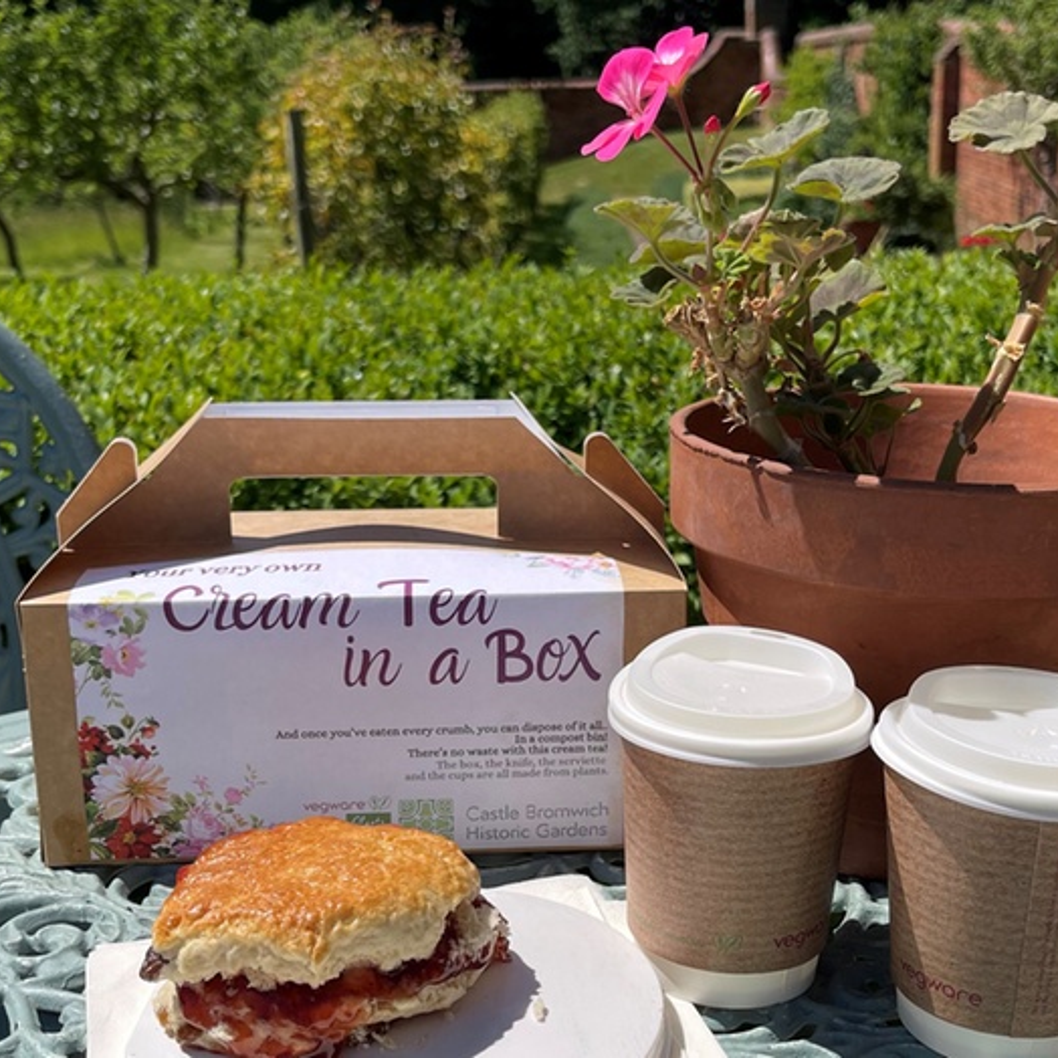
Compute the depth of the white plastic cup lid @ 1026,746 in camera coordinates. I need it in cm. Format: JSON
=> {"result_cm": 57.3}
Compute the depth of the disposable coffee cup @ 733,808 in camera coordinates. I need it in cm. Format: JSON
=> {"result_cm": 59.5}
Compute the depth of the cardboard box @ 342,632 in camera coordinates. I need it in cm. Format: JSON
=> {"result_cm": 67.9}
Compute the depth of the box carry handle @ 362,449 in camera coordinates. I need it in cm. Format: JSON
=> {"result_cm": 74.6}
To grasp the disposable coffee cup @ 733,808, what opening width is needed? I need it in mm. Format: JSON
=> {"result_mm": 69}
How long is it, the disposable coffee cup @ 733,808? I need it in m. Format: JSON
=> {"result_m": 0.118}
